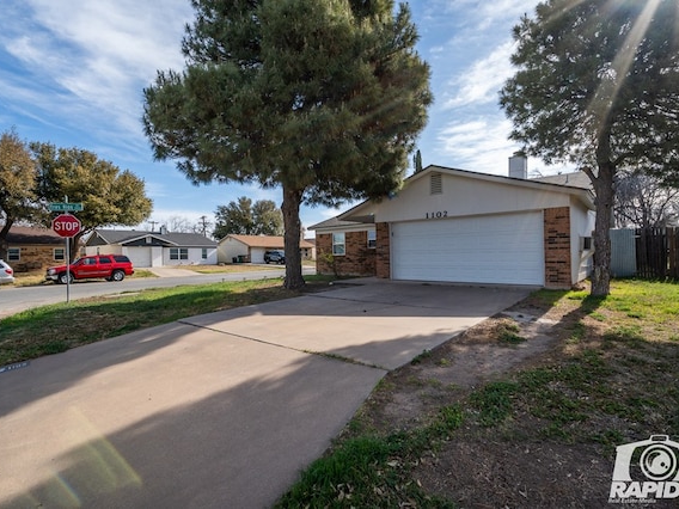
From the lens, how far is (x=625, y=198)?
80.9 ft

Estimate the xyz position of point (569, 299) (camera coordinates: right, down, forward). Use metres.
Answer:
(5.36, 1.05, 8.66)

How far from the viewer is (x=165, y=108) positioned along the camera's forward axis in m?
8.75

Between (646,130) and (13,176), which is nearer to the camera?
(646,130)

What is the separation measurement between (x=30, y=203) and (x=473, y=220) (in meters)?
28.6

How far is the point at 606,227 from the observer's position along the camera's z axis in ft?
29.3

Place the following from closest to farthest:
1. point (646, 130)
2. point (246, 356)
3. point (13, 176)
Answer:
1. point (246, 356)
2. point (646, 130)
3. point (13, 176)

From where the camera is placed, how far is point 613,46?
7393 mm

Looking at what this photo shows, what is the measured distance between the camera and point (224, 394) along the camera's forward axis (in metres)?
3.62

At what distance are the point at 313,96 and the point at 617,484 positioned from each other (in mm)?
9039

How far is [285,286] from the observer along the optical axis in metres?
11.7

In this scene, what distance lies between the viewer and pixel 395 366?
13.8 ft

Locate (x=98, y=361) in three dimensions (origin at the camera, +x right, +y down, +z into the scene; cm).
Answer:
(-335, 149, 489)

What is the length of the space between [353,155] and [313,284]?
5.44m

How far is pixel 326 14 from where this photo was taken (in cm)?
822

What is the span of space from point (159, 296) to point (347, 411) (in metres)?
9.99

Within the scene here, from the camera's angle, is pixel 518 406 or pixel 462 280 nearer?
pixel 518 406

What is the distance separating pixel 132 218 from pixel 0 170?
8271 mm

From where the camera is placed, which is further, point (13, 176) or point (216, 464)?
point (13, 176)

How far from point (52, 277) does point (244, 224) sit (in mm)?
35865

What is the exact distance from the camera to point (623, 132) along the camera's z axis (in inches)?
309

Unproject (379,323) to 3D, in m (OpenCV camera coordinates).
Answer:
(0.71, 1.24, 6.55)

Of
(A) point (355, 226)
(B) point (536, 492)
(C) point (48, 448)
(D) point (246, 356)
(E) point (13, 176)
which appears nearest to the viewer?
(B) point (536, 492)
